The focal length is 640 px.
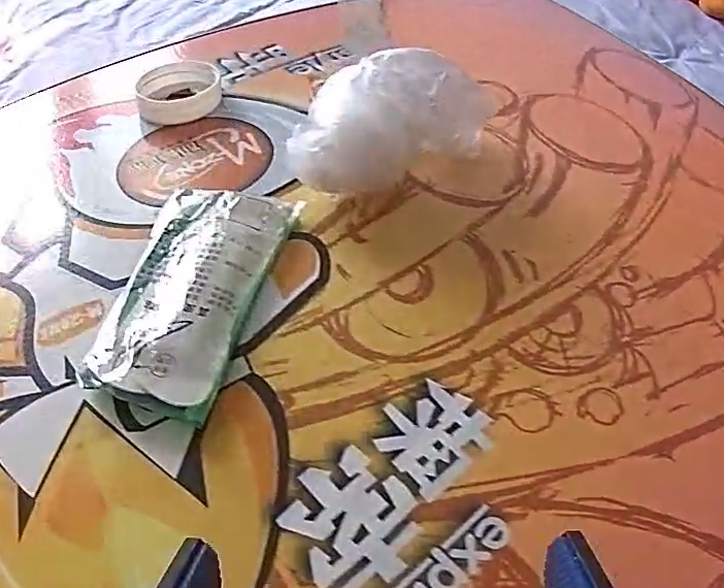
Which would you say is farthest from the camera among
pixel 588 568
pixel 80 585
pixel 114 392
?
pixel 114 392

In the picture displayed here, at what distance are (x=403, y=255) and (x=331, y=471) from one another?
0.083 metres

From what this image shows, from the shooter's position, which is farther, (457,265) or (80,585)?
(457,265)

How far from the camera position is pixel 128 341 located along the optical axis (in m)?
0.172

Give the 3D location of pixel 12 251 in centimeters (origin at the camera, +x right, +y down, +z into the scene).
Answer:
(-12.8, -2.0, 20.8)

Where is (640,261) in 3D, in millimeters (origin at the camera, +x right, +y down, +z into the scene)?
(104, -15, 223)

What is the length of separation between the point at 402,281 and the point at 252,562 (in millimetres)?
102

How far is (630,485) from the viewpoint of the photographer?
16.2cm

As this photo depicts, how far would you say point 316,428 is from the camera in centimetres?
16.8

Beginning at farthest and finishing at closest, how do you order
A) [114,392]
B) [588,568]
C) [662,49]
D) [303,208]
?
[662,49] > [303,208] > [114,392] > [588,568]

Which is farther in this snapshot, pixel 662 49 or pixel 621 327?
pixel 662 49

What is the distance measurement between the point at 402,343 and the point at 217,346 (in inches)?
2.16

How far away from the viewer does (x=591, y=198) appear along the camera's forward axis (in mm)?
245

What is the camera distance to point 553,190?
0.808ft

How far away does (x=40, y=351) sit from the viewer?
7.05 inches

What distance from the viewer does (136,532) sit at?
0.144 m

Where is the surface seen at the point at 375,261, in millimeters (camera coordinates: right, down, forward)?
(5, -11, 211)

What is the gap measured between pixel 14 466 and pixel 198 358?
6.2cm

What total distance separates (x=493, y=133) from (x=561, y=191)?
4.4cm

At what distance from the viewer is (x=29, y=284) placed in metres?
0.198

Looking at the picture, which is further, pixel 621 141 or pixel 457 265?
pixel 621 141

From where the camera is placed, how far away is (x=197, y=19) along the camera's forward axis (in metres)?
0.851

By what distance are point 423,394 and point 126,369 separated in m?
0.084
